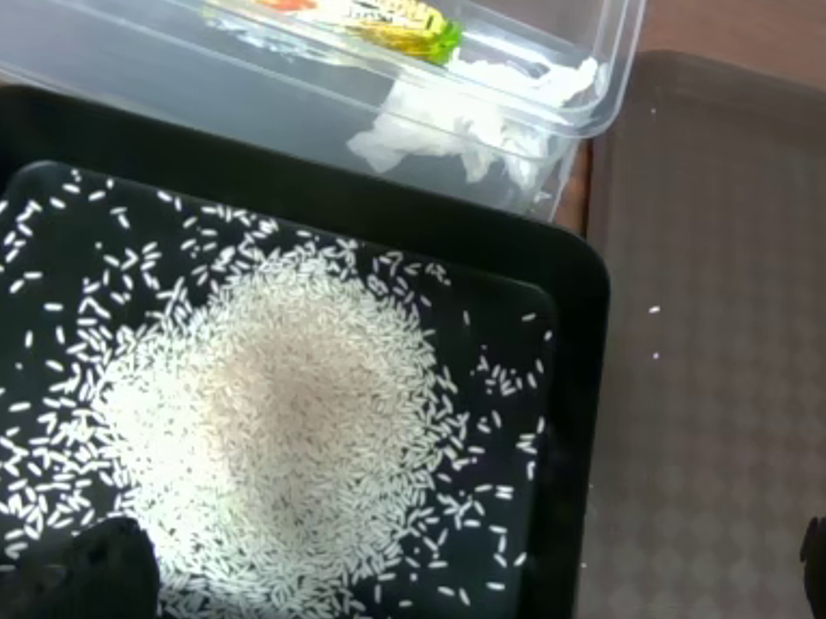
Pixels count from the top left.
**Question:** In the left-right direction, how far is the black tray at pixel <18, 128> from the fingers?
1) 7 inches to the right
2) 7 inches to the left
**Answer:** 2

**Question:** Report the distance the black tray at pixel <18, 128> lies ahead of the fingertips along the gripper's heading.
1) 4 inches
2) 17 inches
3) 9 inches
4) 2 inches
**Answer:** 3

